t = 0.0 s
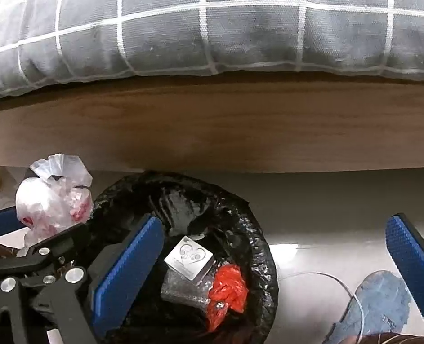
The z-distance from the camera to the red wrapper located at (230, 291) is 45.1 cm.
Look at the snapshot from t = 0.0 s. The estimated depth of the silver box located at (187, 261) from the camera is 49.5 cm.
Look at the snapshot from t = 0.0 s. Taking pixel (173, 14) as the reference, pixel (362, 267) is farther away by 34.3 cm.
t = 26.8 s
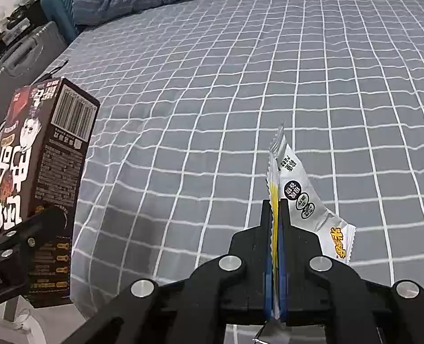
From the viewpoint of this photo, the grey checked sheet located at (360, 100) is 35.0 cm away.
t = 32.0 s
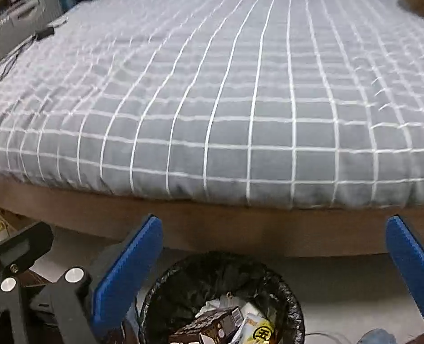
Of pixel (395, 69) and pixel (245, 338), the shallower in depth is pixel (395, 69).
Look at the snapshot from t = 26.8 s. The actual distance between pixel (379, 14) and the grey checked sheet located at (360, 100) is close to 38.1 cm.
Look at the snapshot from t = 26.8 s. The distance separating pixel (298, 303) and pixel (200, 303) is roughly 2.6 cm.
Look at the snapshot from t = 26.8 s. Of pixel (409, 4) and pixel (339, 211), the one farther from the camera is pixel (409, 4).
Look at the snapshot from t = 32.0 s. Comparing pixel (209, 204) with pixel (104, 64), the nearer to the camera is pixel (209, 204).
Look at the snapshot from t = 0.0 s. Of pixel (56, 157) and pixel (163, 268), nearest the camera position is pixel (56, 157).
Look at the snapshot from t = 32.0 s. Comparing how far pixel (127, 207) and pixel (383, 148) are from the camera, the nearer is pixel (383, 148).
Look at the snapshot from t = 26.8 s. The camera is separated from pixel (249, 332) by 23.6 cm.
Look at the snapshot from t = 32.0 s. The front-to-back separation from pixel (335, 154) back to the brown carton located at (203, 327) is 18.6 cm.
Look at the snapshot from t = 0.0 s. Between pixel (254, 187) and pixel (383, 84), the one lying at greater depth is pixel (254, 187).
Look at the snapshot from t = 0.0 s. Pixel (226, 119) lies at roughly 22.5 cm from the camera.
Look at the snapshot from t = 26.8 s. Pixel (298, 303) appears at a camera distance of 6.7 cm.
